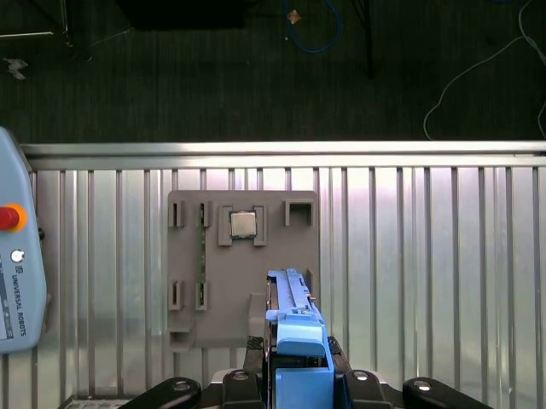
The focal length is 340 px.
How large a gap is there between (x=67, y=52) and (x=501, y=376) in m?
1.549

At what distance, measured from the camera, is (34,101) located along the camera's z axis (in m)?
1.286

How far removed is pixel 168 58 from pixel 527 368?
137.6cm

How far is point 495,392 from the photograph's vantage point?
477mm

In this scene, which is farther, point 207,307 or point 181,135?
point 181,135

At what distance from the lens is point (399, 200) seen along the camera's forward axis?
47.9 centimetres

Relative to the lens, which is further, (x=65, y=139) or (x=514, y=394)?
(x=65, y=139)

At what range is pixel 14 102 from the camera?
4.214ft

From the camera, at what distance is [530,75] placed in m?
1.340

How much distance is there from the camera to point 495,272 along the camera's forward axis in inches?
18.88

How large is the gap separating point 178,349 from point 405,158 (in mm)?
402

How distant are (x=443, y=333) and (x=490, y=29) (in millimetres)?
1399

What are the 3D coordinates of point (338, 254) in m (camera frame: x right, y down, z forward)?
(0.092, 0.065, 0.476)

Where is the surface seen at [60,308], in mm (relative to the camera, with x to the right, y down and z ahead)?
(-297, 141, 467)

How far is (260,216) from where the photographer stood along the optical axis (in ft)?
1.508

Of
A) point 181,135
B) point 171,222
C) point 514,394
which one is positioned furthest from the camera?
point 181,135

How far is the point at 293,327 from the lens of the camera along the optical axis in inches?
4.92
